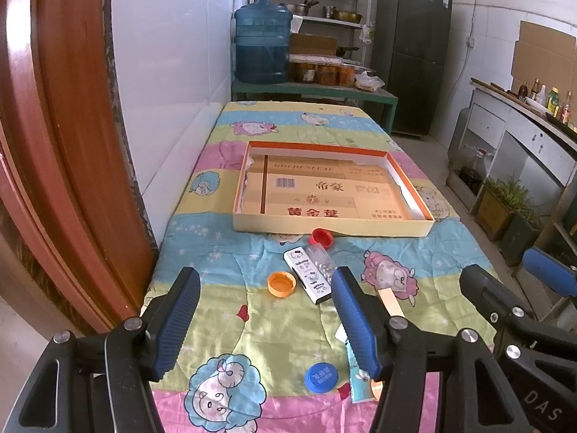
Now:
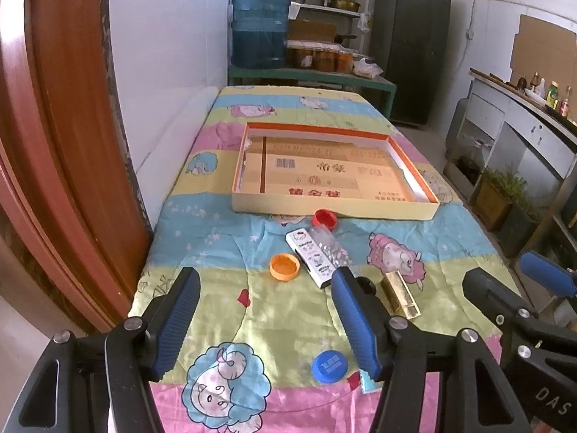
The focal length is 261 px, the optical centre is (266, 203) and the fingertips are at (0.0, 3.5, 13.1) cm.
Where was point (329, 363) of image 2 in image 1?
[321, 375]
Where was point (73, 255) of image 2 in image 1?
[82, 269]
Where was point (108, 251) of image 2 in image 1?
[116, 267]
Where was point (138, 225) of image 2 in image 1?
[144, 242]
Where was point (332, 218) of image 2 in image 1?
[328, 237]
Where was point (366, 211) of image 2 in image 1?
[363, 229]
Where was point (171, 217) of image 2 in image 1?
[175, 236]
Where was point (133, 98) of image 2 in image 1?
[139, 114]
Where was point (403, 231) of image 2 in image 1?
[398, 248]
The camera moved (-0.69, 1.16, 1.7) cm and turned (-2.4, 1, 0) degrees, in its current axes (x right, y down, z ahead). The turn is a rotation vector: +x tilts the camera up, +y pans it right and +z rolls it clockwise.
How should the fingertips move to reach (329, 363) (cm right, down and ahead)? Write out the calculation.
Match in image 1: (321, 375)
Lens distortion: significant, but it mostly cancels in the depth
With the camera's turn undone = (321, 375) rotated by (2.4, -1, 0) degrees = (315, 359)
Disparity in x = 315 - 329 = -14 px
Pixels from centre = 315 - 266 = 49 px
Depth = (focal length * move right - pixels from centre * move ahead) / disparity = (261 * (-0.69) - 49 * 1.7) / (-14) = (-180.09 - 83.3) / (-14) = -263.39 / (-14) = 18.8 cm
Right of the camera ≈ 5.5 cm
Down from the camera ≈ 13.7 cm
From the fingertips = (right, down, depth) - fingertips = (5.5, 13.7, 18.8) - (0.0, 3.5, 13.1) = (5.5, 10.2, 5.7) cm
Would the fingertips close on that exact spot? no
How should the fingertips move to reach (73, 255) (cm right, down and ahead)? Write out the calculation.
Match in image 1: (82, 269)
Lens distortion: too large to triangulate
Depth ≈ 20.3 cm
Right of the camera ≈ -19.2 cm
Down from the camera ≈ 5.2 cm
From the fingertips = (right, down, depth) - fingertips = (-19.2, 5.2, 20.3) - (0.0, 3.5, 13.1) = (-19.2, 1.7, 7.2) cm
Would the fingertips close on that exact spot? no
